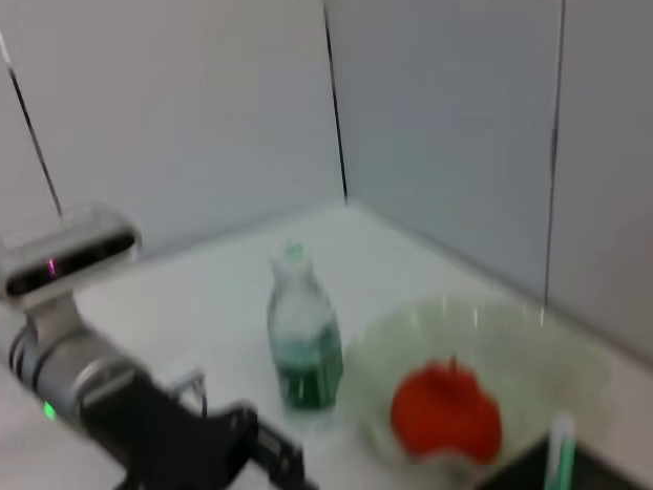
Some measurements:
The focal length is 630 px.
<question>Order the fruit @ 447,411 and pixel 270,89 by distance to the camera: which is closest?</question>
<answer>the fruit @ 447,411</answer>
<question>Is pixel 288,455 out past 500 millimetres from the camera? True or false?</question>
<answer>false</answer>
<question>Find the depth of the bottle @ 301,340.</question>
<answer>approx. 507 millimetres</answer>
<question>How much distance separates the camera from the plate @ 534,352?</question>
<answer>approx. 576 millimetres</answer>
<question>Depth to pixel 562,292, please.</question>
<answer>approx. 658 millimetres</answer>
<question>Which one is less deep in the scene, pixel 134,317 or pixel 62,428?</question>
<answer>pixel 62,428</answer>
